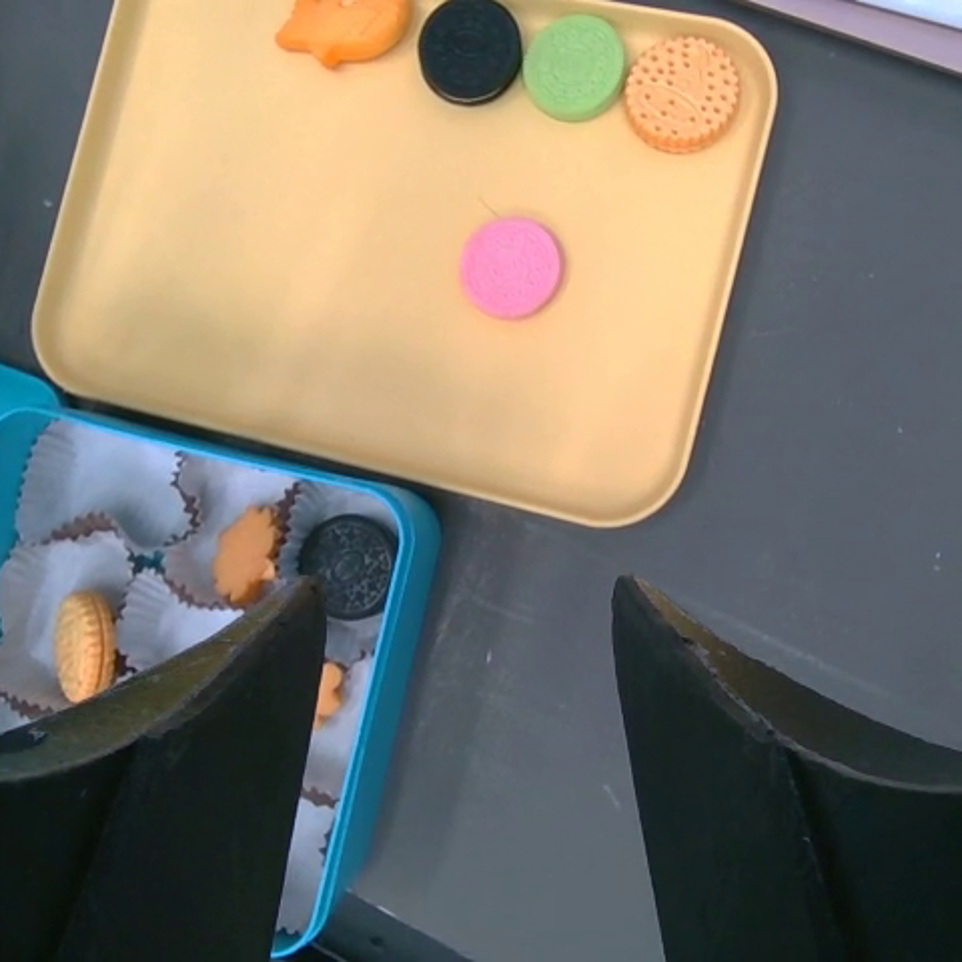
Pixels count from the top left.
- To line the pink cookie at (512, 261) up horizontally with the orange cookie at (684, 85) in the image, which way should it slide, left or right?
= right
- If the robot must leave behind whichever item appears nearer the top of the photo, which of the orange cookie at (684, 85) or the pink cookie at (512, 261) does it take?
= the pink cookie
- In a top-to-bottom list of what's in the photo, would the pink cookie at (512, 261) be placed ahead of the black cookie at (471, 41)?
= no
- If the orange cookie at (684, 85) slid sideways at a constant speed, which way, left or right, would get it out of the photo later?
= left
